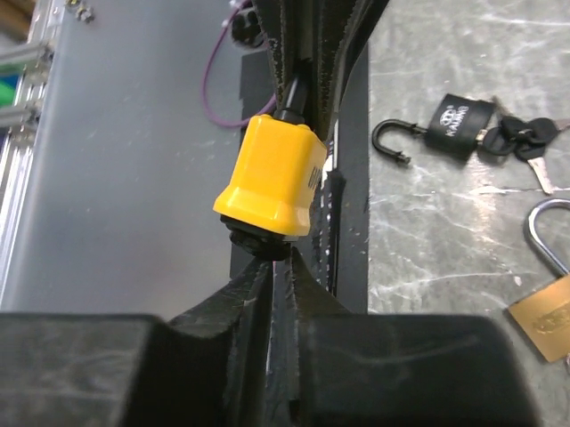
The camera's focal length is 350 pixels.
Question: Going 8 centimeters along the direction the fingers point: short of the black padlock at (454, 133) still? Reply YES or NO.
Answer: YES.

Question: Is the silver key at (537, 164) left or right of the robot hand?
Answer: Hmm, right.

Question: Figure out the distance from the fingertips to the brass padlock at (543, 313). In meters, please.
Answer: It's 0.265 meters.

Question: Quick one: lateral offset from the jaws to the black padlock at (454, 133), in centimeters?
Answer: 16.0 centimeters right to line up with the black padlock at (454, 133).

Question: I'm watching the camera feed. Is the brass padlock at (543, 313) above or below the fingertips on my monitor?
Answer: The brass padlock at (543, 313) appears below the fingertips in the image.

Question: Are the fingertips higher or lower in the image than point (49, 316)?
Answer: The fingertips are higher in the image.

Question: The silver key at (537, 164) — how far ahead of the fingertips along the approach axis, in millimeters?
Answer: About 164 millimeters along the axis.

